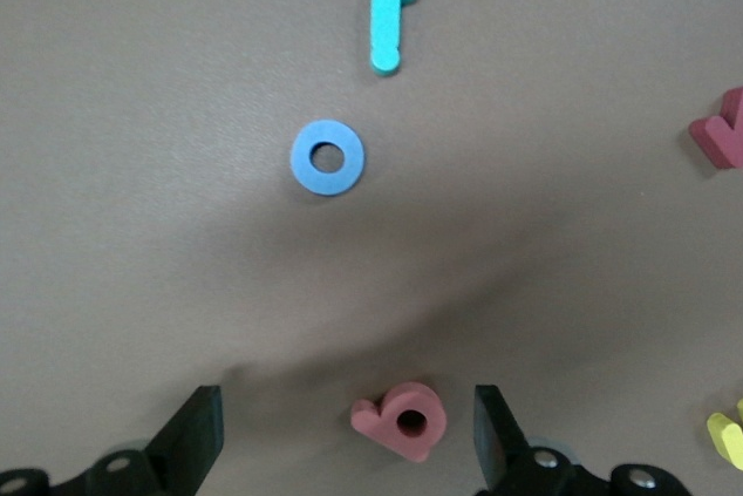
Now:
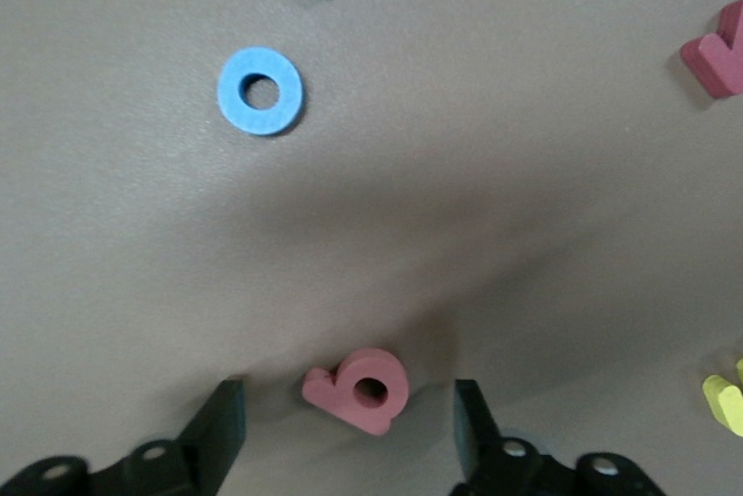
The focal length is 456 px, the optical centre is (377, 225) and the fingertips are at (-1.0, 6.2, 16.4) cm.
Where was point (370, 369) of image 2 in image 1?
[412, 403]
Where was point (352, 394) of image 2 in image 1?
[395, 425]
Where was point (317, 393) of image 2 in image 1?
[364, 423]
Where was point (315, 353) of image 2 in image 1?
[362, 386]
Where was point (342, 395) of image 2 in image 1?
[387, 426]
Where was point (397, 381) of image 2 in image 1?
[436, 413]
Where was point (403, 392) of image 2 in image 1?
[441, 423]
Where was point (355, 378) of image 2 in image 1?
[398, 410]
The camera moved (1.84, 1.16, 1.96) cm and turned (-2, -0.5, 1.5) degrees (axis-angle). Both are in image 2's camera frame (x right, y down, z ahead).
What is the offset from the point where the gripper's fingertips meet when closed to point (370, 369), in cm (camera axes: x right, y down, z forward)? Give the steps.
Same point in image 1: (412, 403)
Lens distortion: small
Corrected for the turn = (412, 403) rotated by (2, 0.5, -1.5) degrees = (420, 384)
Parallax in x = 420 - 370 = 50 px
Pixels from centre = 420 - 377 = 43 px
Depth = (focal length * move right - pixels from centre * move ahead) / parallax = (456 * 1.84 - 43 * 1.96) / 50 = (839.04 - 84.28) / 50 = 754.76 / 50 = 15.1 cm
Right of the camera = (x - centre x) * depth / focal length = (370 - 377) * 15.1 / 456 = -0.2 cm
Down from the camera = (y - centre y) * depth / focal length = (369 - 225) * 15.1 / 456 = 4.8 cm
Offset = (right, down, depth) - fingertips = (-0.2, 4.8, 15.1) - (-1.0, 6.2, 16.4) = (0.8, -1.4, -1.3) cm
Between the fingers? maybe
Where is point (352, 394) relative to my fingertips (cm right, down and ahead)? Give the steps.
Same point in image 1: (395, 425)
Lens distortion: small
Corrected for the turn = (395, 425) rotated by (2, 0.5, -1.5) degrees = (404, 406)
Parallax in x = 404 - 352 = 52 px
Pixels from centre = 404 - 377 = 27 px
Depth = (focal length * move right - pixels from centre * move ahead) / parallax = (456 * 1.84 - 27 * 1.96) / 52 = (839.04 - 52.92) / 52 = 786.12 / 52 = 15.1 cm
Right of the camera = (x - centre x) * depth / focal length = (352 - 377) * 15.1 / 456 = -0.8 cm
Down from the camera = (y - centre y) * depth / focal length = (394 - 225) * 15.1 / 456 = 5.6 cm
Offset = (right, down, depth) - fingertips = (-0.8, 5.6, 15.1) - (-1.0, 6.2, 16.4) = (0.2, -0.6, -1.3) cm
Between the fingers? yes
